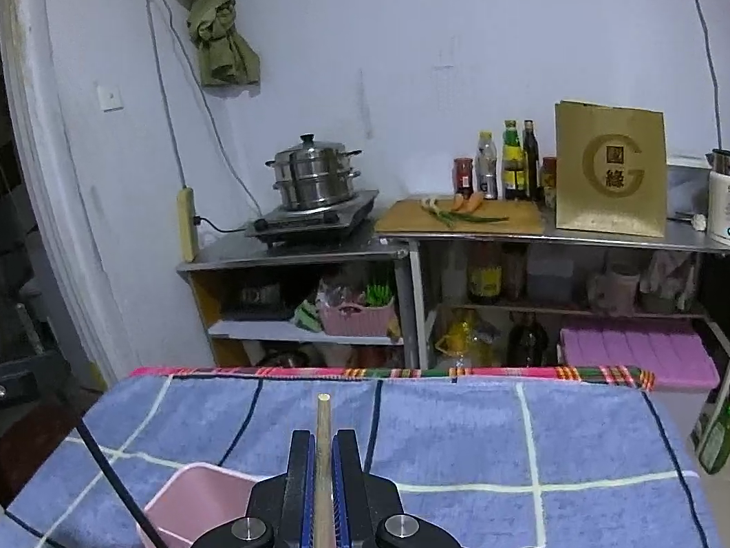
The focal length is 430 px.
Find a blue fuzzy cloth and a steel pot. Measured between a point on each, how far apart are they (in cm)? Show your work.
Blue fuzzy cloth: at (575, 470), depth ≈ 33.7 cm
Steel pot: at (315, 172), depth ≈ 118.2 cm
Difference across the image ≈ 66.3 cm
Depth difference = 118.2 − 33.7 = 84.5 cm
Straight-line distance = √(difference across the image² + depth difference²) = √(66.3² + 84.5²) = 107.4 cm
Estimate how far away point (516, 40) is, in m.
1.001
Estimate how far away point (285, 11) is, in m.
1.211
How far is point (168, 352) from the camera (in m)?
1.327
